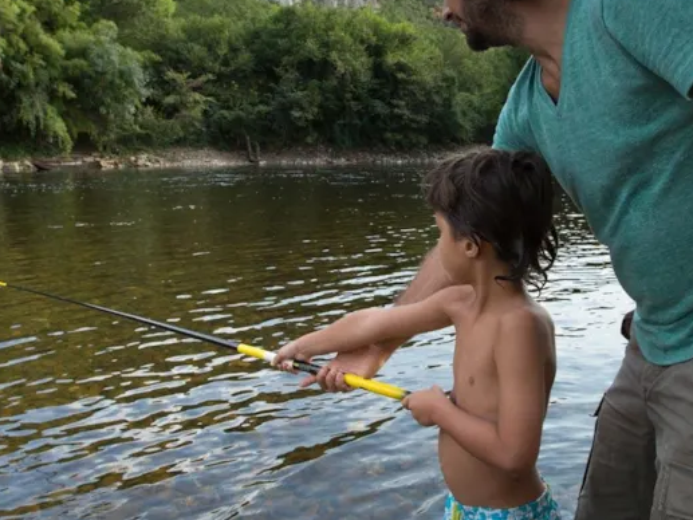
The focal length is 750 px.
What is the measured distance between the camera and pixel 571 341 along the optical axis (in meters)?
7.05

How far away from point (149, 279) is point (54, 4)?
130 feet

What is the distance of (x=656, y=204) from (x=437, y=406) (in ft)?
2.93

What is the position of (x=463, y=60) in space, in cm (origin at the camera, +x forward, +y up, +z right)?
(6571, 1764, 1039)

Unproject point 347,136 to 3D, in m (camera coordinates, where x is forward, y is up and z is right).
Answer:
(56.52, 9.36, 0.18)

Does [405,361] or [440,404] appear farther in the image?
[405,361]

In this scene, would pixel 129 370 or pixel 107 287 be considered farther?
pixel 107 287

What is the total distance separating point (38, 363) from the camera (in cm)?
644

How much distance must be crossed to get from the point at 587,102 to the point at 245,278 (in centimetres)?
860

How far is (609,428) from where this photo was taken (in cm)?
232

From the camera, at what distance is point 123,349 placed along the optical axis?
22.7 ft

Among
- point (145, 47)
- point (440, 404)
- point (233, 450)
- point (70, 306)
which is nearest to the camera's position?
point (440, 404)

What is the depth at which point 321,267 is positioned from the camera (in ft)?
36.1

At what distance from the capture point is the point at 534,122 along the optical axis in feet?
6.72

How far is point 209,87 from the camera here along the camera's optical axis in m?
54.5

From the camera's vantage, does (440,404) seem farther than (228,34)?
No

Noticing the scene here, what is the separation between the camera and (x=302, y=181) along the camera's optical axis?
31.9 meters

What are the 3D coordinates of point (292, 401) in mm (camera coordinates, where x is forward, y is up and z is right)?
(5509, -1029, -382)

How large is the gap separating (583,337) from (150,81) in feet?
157

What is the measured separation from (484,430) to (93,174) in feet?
117

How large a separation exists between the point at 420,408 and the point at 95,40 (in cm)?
4574

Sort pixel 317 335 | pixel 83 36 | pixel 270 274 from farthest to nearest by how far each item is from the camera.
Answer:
1. pixel 83 36
2. pixel 270 274
3. pixel 317 335

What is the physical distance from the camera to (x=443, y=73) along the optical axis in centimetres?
5936
